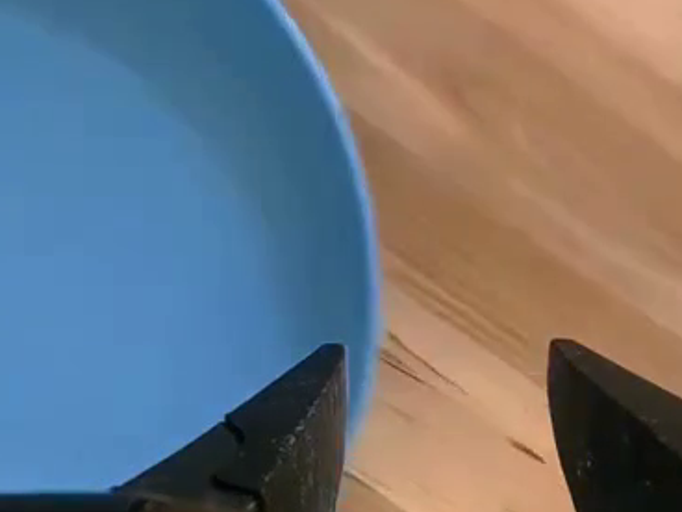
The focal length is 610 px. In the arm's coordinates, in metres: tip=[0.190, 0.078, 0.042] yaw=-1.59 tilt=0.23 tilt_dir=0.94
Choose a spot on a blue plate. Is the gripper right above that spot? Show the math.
Blue plate: pixel (28, 225)
Going straight down, the gripper lands at: (473, 284)
Gap right in the picture ~ -0.132 m
Gap up in the picture ~ 0.012 m
Picture right, in the arm's axes = (cos(yaw), sin(yaw)) = (cos(-1.59), sin(-1.59)) = (-0.019, -1.000)
Picture up, in the arm's axes = (-sin(yaw), cos(yaw)) = (1.000, -0.019)
Move = gap right * picture right + gap up * picture up = -0.132 * (-0.019, -1.000) + 0.012 * (1.000, -0.019) = (0.015, 0.132) m
Goal = tip + move = (0.190, 0.078) + (0.015, 0.132) = (0.205, 0.210) m
Length of the move = sqrt(0.015**2 + 0.132**2) = 0.133 m
Lined up (within 0.02 m)? 0.133 >= 0.02, so no
